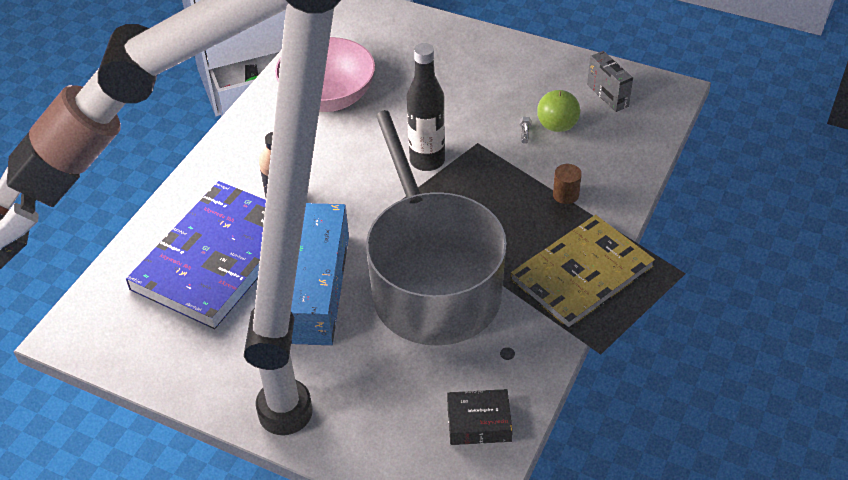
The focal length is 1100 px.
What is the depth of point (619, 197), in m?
1.78
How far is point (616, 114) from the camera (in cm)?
191.2
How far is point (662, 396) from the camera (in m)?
2.34
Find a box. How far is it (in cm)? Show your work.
Position in the image: (609, 81)
Endpoints: (589, 63), (629, 99)
Apparent size = √((629 - 589)² + (99 - 63)²) = 54 px
True size ≈ 9.6 cm
Distance = focal length · true size / apparent size = 1100 · 9.6 / 54 = 195.6 cm
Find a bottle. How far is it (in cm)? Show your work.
Position in the image: (425, 113)
Endpoints: (407, 107), (443, 107)
Apparent size = 443 - 407 = 36 px
True size ≈ 5.7 cm
Distance = focal length · true size / apparent size = 1100 · 5.7 / 36 = 174.2 cm
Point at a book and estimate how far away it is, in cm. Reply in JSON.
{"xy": [206, 257], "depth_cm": 167.6}
